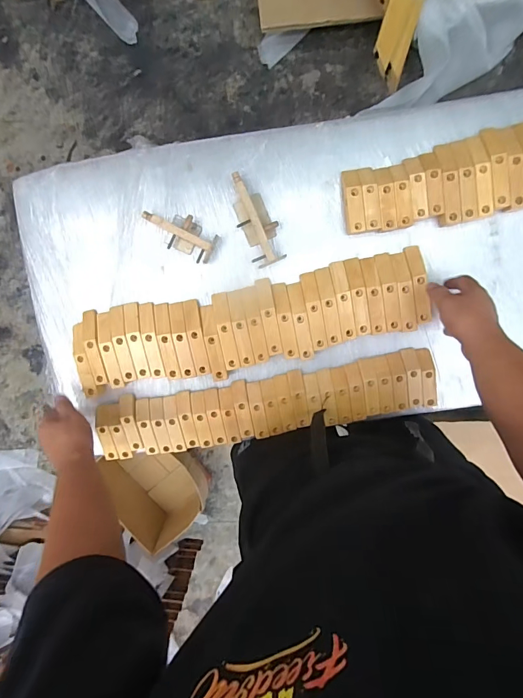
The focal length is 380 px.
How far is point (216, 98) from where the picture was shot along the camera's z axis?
1235 mm

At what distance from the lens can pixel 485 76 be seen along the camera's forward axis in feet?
3.938

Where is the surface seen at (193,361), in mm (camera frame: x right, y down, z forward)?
(-115, 22, 638)

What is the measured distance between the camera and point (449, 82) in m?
1.211

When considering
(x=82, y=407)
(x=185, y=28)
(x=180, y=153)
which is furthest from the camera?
(x=185, y=28)

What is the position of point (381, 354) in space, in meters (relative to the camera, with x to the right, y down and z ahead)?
(0.211, 0.009, 0.661)

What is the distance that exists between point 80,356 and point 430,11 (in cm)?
129.7

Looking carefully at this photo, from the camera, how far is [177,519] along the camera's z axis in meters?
1.440

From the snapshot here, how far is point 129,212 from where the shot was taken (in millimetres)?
619

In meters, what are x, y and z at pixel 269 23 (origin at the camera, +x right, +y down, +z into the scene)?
(0.023, -0.952, 1.105)

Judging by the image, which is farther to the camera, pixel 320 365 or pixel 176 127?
pixel 176 127

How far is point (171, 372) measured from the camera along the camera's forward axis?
0.644 metres

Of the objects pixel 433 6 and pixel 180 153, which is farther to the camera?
pixel 433 6

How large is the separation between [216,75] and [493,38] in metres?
0.849

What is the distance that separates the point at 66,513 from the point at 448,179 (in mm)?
725

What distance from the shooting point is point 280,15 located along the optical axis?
1099mm

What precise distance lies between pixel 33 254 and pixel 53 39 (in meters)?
1.054

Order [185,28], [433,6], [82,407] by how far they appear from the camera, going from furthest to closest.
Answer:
[185,28], [433,6], [82,407]

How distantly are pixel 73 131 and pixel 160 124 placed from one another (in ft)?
0.976

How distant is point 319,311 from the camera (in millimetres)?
625

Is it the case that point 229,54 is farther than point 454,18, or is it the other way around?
point 229,54

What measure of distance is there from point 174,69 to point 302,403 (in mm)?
1217

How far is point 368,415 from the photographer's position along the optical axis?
2.208 ft
